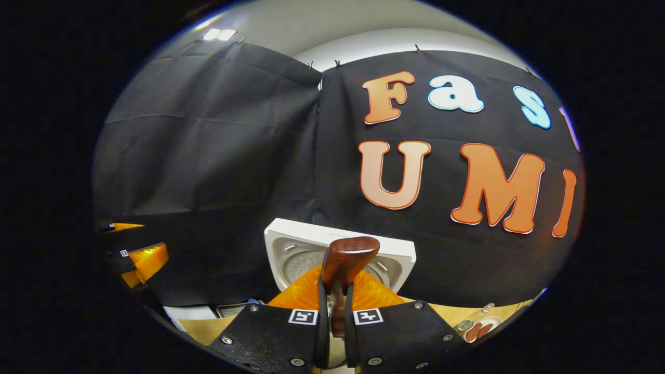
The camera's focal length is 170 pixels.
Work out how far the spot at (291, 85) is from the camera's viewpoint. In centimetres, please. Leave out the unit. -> 77.6
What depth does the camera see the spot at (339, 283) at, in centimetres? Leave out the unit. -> 9.0
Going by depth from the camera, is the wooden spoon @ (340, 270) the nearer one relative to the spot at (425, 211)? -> Yes.
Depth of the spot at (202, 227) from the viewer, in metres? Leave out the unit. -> 0.480
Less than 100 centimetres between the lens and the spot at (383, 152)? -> Yes.
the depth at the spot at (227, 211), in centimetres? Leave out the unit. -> 56.8
